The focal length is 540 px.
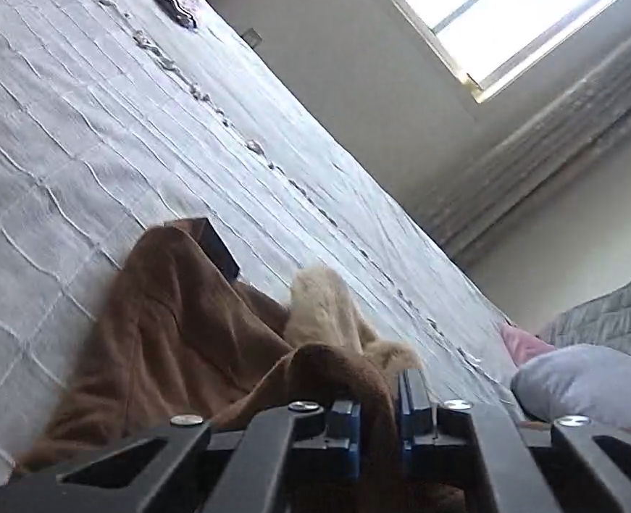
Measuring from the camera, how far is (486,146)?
8.347 ft

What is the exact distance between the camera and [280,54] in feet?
7.667

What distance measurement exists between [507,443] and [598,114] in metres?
2.716

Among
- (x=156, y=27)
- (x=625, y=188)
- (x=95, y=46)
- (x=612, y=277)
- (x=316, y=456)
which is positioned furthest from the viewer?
(x=625, y=188)

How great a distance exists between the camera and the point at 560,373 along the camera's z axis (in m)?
1.147

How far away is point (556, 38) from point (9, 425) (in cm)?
271.7

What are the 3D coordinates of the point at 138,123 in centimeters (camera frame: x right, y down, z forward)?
(-21.0, -15.3, 59.5)

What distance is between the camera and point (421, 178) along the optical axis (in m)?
2.613

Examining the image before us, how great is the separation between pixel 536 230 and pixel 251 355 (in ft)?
8.145

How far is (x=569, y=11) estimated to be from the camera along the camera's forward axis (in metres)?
2.340

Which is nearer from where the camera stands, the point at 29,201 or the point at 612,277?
the point at 29,201

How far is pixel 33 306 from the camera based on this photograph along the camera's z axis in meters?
0.311

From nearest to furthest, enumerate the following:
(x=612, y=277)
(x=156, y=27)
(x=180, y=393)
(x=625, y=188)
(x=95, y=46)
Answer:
(x=180, y=393), (x=95, y=46), (x=156, y=27), (x=612, y=277), (x=625, y=188)

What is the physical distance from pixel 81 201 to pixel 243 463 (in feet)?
1.282

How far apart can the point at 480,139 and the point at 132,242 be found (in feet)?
7.778

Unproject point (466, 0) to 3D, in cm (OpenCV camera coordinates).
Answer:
(71.2, -125.7, 234.7)

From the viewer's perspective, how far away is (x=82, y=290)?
1.175ft

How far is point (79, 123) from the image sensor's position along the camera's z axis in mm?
482

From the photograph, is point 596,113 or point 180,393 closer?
point 180,393

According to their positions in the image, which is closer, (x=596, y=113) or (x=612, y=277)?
(x=612, y=277)

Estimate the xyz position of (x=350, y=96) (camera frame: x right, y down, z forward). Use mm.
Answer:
(153, -745, 2440)

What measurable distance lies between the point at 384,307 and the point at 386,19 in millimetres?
1831

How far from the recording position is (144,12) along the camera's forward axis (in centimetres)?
87.6
